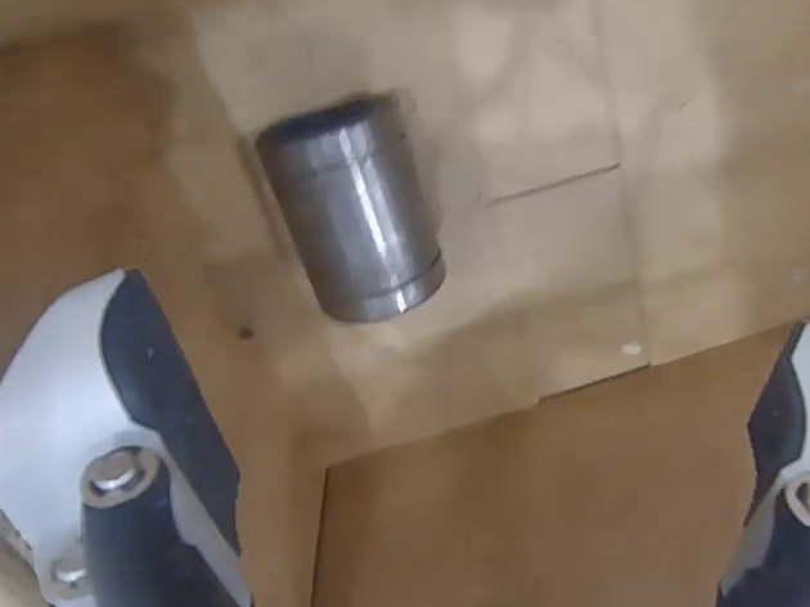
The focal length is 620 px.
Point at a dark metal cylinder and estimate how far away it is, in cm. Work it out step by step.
Pixel: (349, 208)
Edge pixels: (290, 235), (423, 190)
Size in pixels = sqrt((423 - 290)^2 + (235 - 190)^2) = 140 px
Real size ≈ 4.8 cm
Distance from the camera = focal length * real size / size in pixels = 620 * 4.8 / 140 = 21.3 cm
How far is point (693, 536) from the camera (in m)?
0.23
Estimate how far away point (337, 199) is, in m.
0.20
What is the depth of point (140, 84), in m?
0.22
